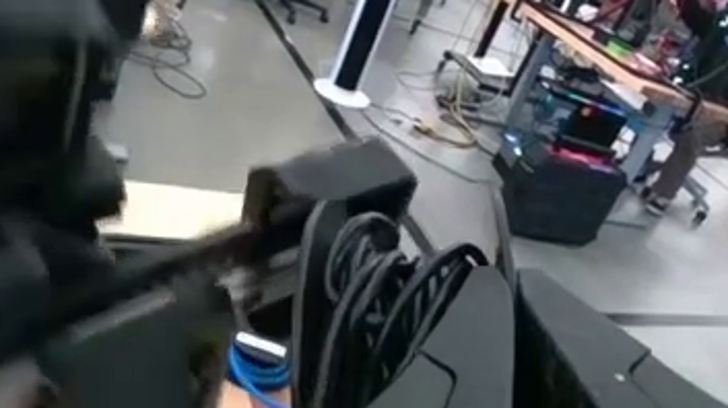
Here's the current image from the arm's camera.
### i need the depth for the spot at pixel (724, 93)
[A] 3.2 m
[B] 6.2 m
[A]

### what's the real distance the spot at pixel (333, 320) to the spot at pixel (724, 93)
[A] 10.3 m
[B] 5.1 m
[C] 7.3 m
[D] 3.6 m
[D]

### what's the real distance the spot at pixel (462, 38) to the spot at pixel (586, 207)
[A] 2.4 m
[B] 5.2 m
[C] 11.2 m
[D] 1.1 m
[A]

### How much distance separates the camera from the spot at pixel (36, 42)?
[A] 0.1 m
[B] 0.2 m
[A]

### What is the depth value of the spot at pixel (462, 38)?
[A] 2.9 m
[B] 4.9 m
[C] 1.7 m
[B]

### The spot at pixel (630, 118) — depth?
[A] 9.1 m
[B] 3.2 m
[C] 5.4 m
[B]

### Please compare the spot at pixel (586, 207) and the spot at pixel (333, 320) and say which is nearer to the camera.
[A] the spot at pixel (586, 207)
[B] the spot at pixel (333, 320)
[B]

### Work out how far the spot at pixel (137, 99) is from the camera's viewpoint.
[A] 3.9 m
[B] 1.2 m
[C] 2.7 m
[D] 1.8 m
[C]

